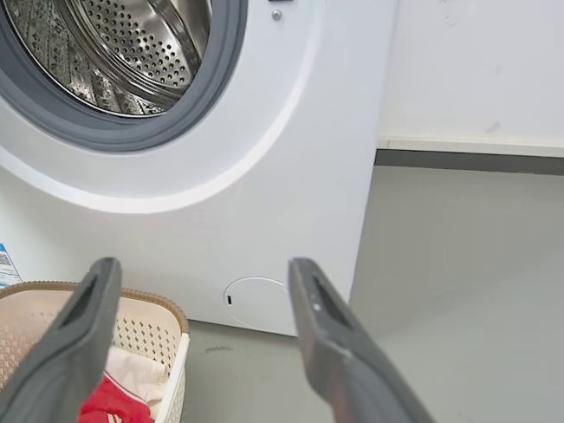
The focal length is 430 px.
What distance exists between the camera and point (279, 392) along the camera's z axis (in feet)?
1.94

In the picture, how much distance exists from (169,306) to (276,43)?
315 mm

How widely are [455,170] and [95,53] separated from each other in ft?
2.74

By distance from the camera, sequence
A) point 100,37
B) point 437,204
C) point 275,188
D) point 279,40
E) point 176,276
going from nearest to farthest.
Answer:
1. point 279,40
2. point 275,188
3. point 176,276
4. point 100,37
5. point 437,204

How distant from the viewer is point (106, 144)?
504mm

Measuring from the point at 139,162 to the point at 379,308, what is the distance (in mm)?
457

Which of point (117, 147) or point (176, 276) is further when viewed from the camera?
point (176, 276)

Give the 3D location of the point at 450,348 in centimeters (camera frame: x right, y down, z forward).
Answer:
(24.6, 20.4, 67.1)

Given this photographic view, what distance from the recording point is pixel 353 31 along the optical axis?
1.276 ft

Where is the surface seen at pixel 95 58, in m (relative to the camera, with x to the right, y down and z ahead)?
(-0.352, -0.294, 0.784)

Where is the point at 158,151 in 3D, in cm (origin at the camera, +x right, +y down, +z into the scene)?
(-14.8, -7.3, 50.1)

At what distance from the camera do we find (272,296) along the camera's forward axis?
0.59 meters

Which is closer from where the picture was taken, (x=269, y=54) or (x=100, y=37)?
(x=269, y=54)

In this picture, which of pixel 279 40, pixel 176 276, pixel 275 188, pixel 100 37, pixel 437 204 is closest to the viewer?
pixel 279 40

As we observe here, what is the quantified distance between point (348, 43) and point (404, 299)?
0.48 metres

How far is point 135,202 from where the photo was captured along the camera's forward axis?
1.765 ft

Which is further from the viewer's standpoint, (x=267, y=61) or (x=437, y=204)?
(x=437, y=204)

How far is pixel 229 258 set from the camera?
1.829ft

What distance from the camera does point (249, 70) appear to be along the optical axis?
0.44m

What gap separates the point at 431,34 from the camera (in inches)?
37.04

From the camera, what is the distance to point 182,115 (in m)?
0.47

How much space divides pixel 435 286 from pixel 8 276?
2.405ft

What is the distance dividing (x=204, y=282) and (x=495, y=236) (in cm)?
59.1
